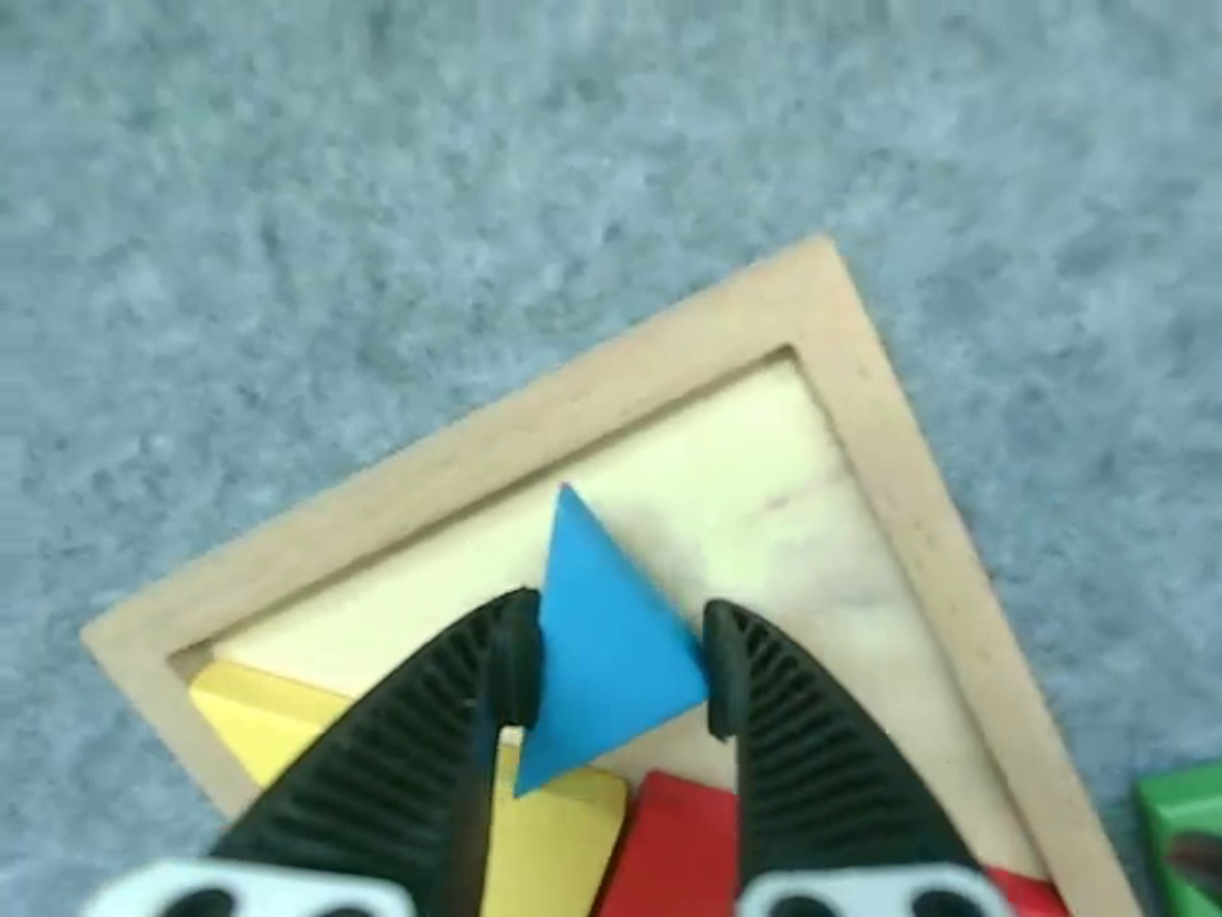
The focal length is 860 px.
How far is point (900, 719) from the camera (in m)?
0.131
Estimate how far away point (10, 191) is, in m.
0.123
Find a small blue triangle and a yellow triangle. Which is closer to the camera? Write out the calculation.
Small blue triangle: at (602, 640), depth ~ 11.1 cm
Yellow triangle: at (545, 841), depth ~ 13.7 cm
Compare the depths: 11.1 < 13.7
Closer: small blue triangle
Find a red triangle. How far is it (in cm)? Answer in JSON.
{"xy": [678, 851], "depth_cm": 13.2}
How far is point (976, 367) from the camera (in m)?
0.115
